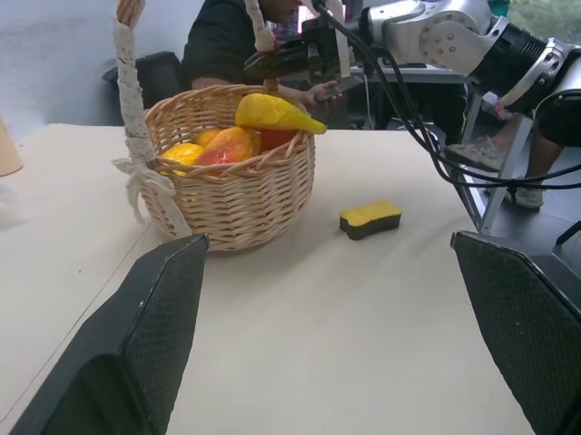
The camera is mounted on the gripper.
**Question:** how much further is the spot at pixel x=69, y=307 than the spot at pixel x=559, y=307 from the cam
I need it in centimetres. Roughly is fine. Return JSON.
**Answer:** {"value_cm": 29}

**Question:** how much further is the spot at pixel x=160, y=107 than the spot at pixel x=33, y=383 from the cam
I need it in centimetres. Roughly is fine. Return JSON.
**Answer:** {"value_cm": 15}

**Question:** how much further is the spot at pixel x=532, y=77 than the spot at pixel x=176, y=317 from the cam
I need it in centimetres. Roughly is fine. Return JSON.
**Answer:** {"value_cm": 25}

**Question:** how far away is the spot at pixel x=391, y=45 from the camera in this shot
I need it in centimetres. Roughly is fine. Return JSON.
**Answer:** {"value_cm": 35}

